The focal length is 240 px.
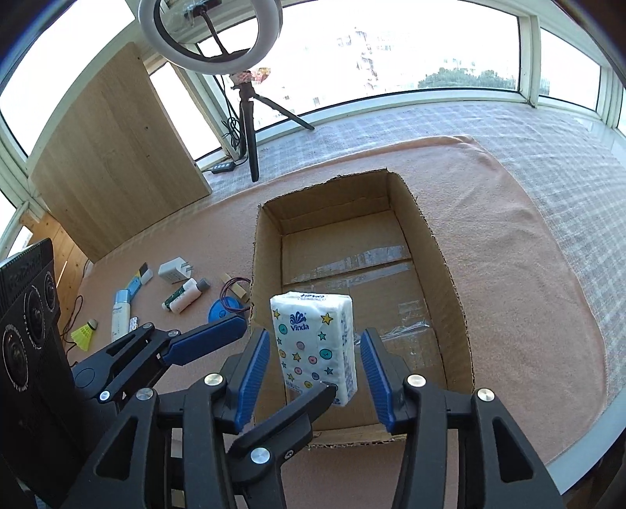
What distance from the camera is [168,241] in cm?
43.3

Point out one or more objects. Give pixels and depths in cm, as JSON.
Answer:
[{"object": "tissue pack", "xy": [313, 345], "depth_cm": 12.0}, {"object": "box", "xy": [445, 276], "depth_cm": 17.9}, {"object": "white tube", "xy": [120, 315], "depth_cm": 33.5}]

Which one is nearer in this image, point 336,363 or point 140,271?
point 336,363

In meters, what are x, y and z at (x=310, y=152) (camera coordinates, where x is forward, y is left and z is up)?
(0.434, 0.007, 0.234)

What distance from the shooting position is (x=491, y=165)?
0.947 feet

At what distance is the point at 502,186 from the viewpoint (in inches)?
10.43

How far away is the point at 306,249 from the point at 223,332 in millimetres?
180

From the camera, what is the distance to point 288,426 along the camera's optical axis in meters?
0.08

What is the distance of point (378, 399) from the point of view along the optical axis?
7.9 cm

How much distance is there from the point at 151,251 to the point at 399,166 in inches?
20.35

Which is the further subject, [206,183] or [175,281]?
[206,183]

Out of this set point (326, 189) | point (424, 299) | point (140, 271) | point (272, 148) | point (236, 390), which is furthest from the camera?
point (272, 148)

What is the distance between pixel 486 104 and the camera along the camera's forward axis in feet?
1.30

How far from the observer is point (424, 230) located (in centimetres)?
20.6

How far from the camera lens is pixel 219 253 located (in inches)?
14.13

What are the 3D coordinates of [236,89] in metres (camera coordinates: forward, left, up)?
(0.332, 0.142, 0.335)

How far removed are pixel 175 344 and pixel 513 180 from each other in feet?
1.50

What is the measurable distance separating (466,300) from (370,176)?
0.17m
